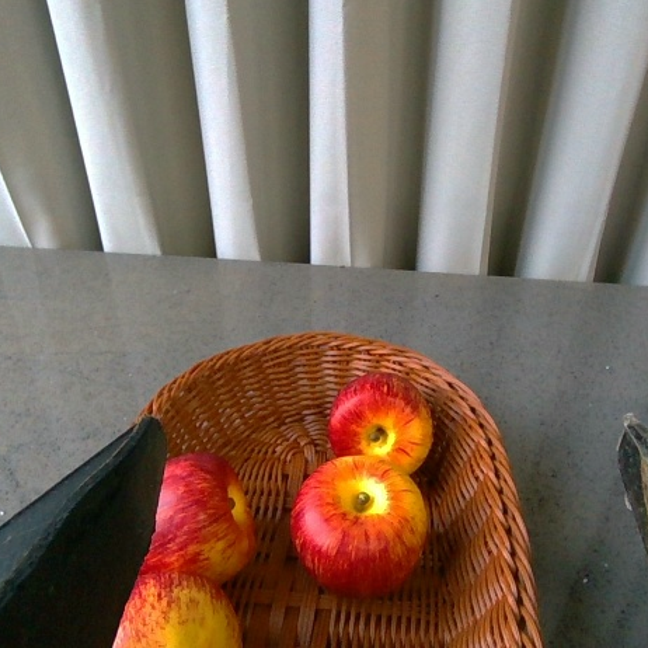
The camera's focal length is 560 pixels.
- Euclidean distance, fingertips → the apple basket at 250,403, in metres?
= 0.33
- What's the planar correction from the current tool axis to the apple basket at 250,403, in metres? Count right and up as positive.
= [-0.07, -0.20]
